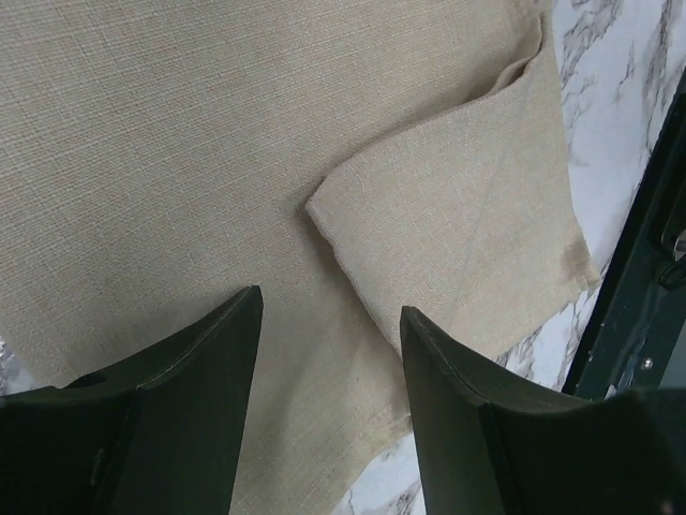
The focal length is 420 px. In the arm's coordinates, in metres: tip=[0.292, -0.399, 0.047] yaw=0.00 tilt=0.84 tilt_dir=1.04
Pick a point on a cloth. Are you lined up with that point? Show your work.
Cloth: at (173, 134)
Going straight down, the gripper lands at: (302, 300)
Offset right in the picture ~ -0.045 m
Offset up in the picture ~ 0.062 m
Picture right, in the arm's axes = (cos(yaw), sin(yaw)) = (cos(0.00), sin(0.00)) = (1.000, 0.000)
Picture up, in the arm's axes = (-sin(yaw), cos(yaw)) = (0.000, 1.000)
Move = offset right * picture right + offset up * picture up = -0.045 * (1.000, 0.000) + 0.062 * (0.000, 1.000) = (-0.045, 0.062) m
Goal = tip + move = (0.292, -0.399) + (-0.045, 0.062) = (0.247, -0.337) m
Distance to move = sqrt((-0.045)**2 + 0.062**2) = 0.077 m
Lined up (within 0.02 m)? 0.077 >= 0.02, so no
